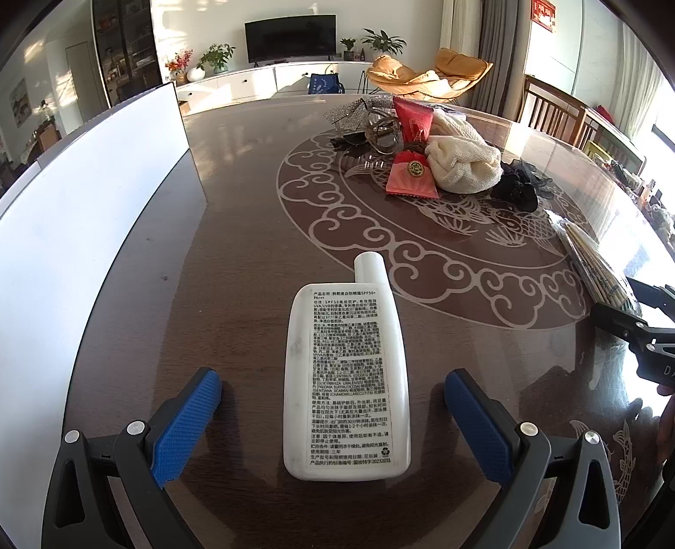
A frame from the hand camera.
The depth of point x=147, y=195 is 183 millimeters.
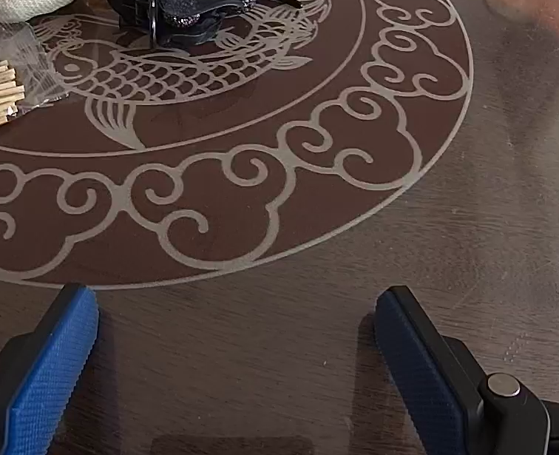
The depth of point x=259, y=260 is 128 millimeters.
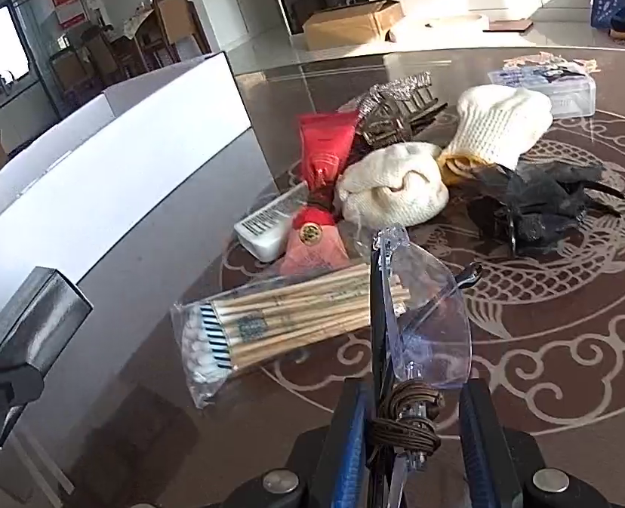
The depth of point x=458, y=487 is 147 millimeters.
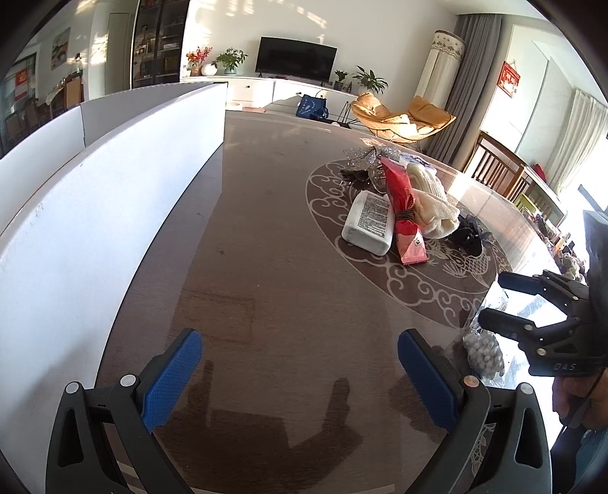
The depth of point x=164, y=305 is 123 millimeters.
